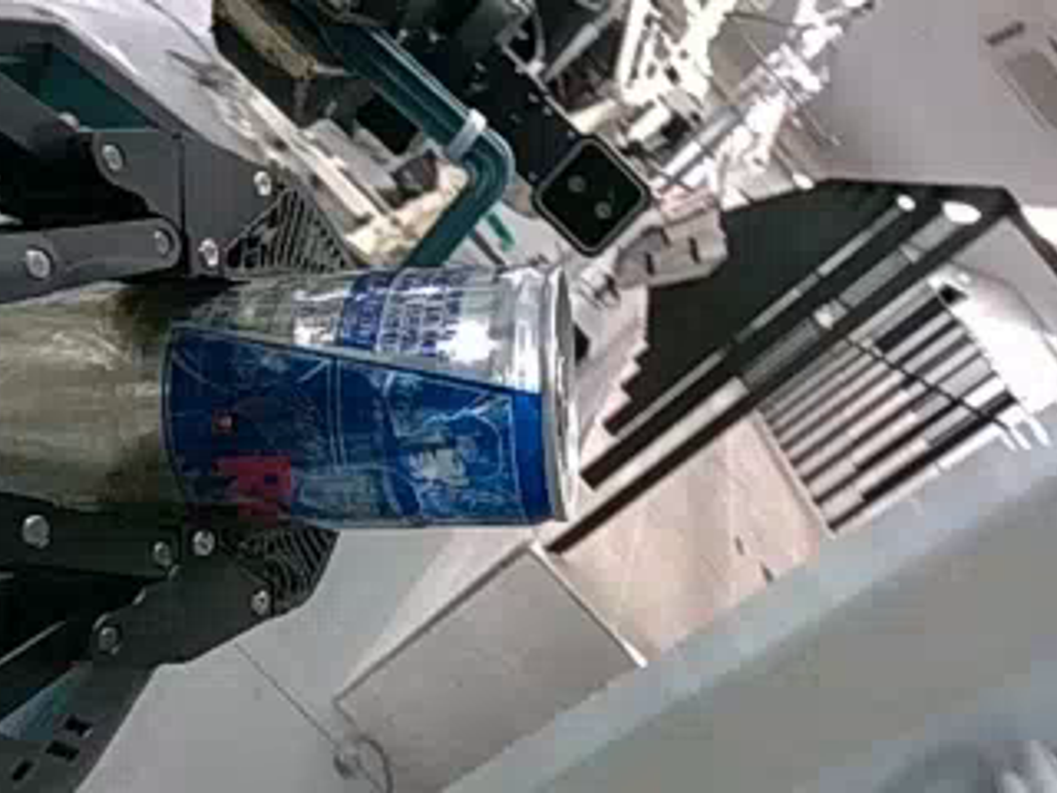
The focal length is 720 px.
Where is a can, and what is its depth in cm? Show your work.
Location: (338, 401)
Edges: (276, 279), (282, 513)
Size in pixels = √((282 − 276)² + (513 − 279)²) = 234 px
Actual size ≈ 4.4 cm
Distance = focal length × actual size ÷ size in pixels = 720 × 4.4 ÷ 234 = 13.5 cm
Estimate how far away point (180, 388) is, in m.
0.126
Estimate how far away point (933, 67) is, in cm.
455.3
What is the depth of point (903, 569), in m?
0.221
